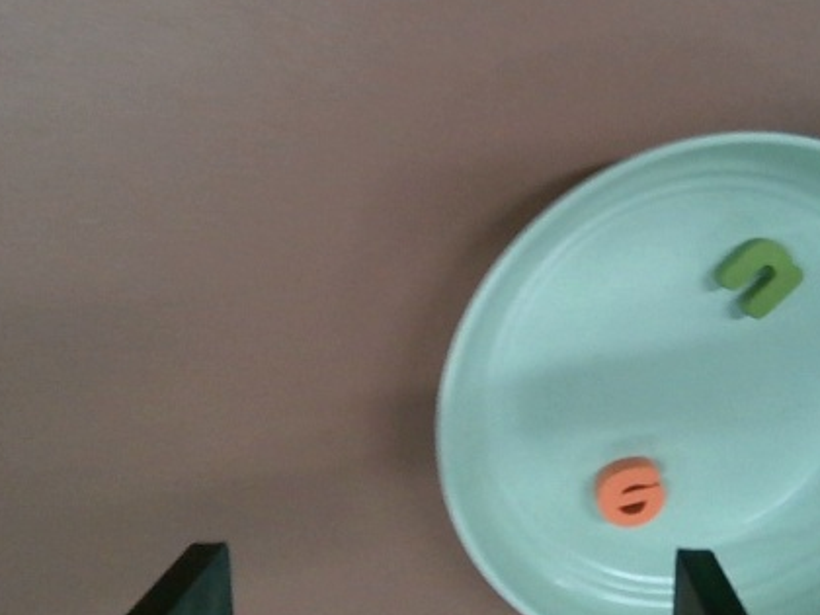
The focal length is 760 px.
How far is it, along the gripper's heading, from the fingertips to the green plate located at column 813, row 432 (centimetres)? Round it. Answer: roughly 12 cm
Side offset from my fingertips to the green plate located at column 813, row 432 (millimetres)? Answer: right 129 mm
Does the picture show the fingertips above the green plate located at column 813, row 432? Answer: no
